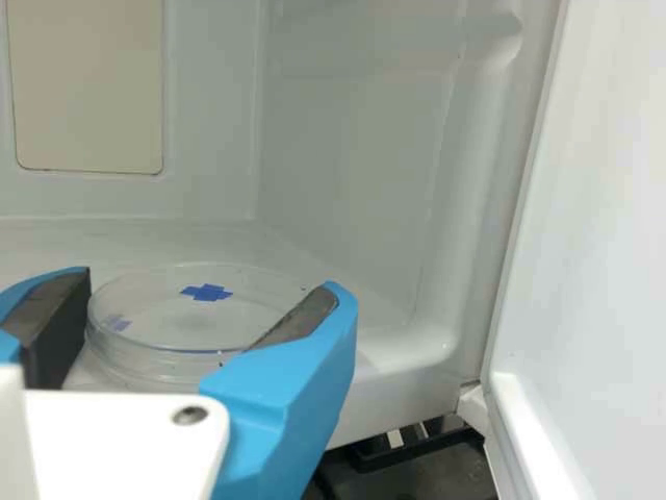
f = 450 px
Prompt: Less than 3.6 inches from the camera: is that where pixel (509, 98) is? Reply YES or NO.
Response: NO

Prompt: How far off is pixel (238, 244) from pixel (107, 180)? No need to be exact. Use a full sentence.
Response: Pixel (238, 244) lies at a distance from pixel (107, 180) of about 5 inches.

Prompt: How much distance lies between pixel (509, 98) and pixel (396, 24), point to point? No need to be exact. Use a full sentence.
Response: The direct distance between pixel (509, 98) and pixel (396, 24) works out to 4 inches.

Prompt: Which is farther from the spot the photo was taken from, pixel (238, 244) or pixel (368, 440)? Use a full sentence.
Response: Between pixel (238, 244) and pixel (368, 440), the object deeper in the scene is pixel (238, 244).

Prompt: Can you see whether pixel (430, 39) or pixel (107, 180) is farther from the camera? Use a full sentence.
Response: Out of pixel (430, 39) and pixel (107, 180), the one further from the camera is pixel (107, 180).

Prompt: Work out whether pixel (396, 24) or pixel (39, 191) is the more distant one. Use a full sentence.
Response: Measured from the camera, the farther of pixel (396, 24) and pixel (39, 191) is pixel (39, 191).

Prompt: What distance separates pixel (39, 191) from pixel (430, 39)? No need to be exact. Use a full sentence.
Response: The distance from pixel (39, 191) to pixel (430, 39) is 12 inches.

